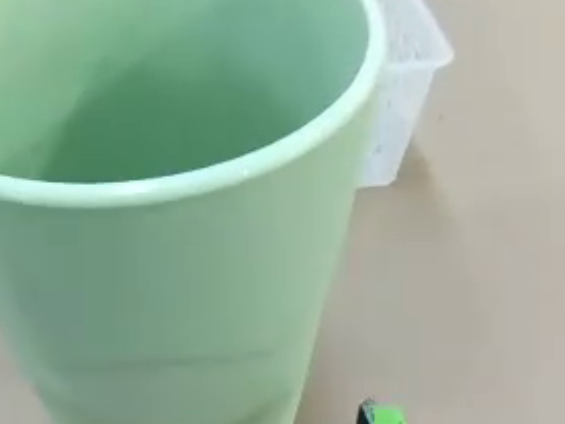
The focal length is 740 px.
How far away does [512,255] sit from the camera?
29.6cm

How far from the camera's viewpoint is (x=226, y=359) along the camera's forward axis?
0.417ft

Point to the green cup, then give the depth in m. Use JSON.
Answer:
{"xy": [136, 222], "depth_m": 0.094}

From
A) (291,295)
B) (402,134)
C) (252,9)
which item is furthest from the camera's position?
(402,134)

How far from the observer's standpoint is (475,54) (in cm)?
39.2

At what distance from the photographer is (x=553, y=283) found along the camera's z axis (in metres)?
0.287

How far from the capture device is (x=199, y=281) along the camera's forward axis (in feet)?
0.351

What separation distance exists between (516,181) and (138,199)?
266mm

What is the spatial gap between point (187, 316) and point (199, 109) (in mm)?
66

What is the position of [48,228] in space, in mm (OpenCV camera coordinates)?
(-31, 2, 95)

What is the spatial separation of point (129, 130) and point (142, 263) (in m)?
0.075

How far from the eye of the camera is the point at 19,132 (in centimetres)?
15.1

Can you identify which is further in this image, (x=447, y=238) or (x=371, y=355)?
(x=447, y=238)

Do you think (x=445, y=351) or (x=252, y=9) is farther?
(x=445, y=351)

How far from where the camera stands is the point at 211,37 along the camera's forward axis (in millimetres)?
154

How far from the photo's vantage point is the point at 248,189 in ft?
0.319

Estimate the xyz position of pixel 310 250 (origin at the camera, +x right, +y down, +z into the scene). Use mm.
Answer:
(5, 6, 119)
